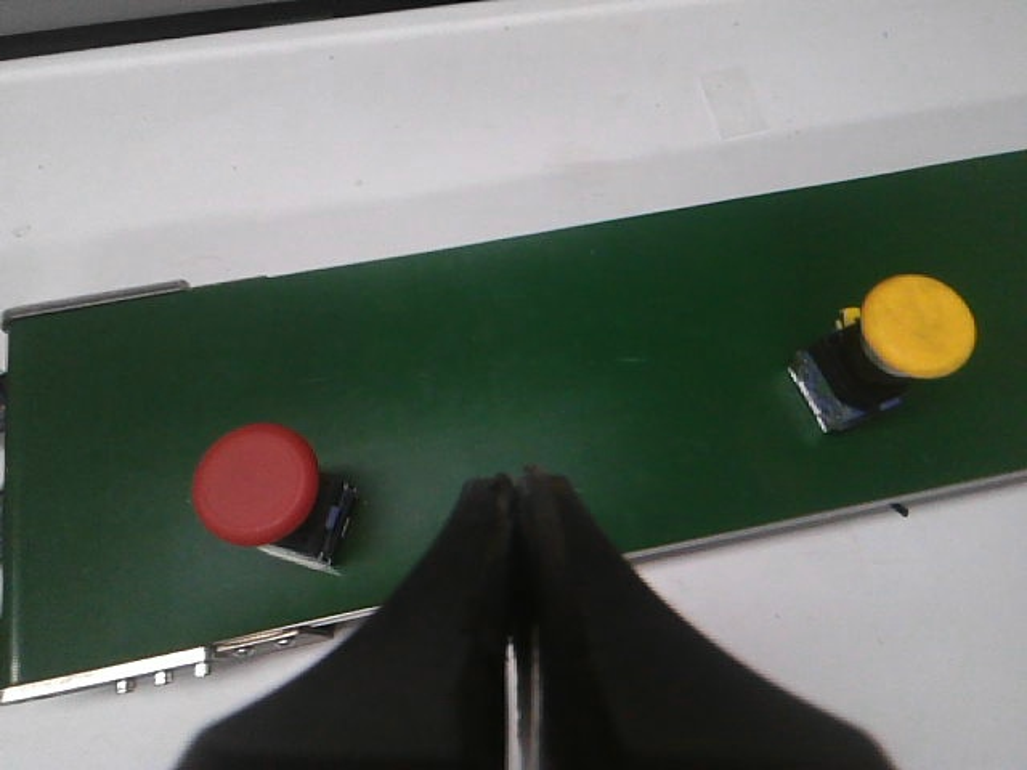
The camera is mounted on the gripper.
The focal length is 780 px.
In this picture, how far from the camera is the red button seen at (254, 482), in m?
0.263 metres
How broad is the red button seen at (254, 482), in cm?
4.1 centimetres
